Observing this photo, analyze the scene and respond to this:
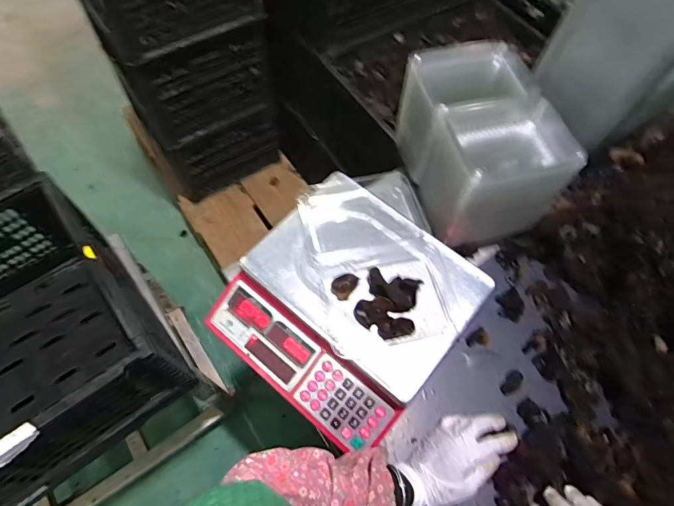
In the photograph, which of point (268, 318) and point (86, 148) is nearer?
point (268, 318)

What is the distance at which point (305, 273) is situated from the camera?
58.5 centimetres

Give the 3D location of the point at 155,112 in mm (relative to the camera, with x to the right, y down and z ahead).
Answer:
(-491, -380, 1138)

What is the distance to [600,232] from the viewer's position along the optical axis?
2.134 feet

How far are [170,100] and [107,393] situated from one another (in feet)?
2.62

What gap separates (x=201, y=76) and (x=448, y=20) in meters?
0.68

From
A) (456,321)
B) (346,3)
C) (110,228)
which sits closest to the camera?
(456,321)

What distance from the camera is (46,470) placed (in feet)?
2.11

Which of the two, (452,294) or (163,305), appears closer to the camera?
(452,294)

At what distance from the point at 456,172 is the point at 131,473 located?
1.07 m

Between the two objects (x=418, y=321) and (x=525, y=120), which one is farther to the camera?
(x=525, y=120)

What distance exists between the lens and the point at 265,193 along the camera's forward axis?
1.52 m

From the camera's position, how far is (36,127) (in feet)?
5.88

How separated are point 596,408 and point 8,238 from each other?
39.32 inches

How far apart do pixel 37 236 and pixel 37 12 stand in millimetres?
1878

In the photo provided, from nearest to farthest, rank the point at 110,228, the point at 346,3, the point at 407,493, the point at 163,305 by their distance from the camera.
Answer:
the point at 407,493
the point at 346,3
the point at 163,305
the point at 110,228

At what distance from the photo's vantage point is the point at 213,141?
51.51 inches

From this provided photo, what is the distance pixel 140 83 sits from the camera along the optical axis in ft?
3.49

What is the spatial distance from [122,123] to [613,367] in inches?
71.70

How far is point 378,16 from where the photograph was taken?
3.400ft

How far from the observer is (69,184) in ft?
5.03

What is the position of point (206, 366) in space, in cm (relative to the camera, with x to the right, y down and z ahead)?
(-38.9, 33.9, 125.6)

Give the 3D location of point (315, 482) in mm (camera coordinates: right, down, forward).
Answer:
(-23, 237, 435)
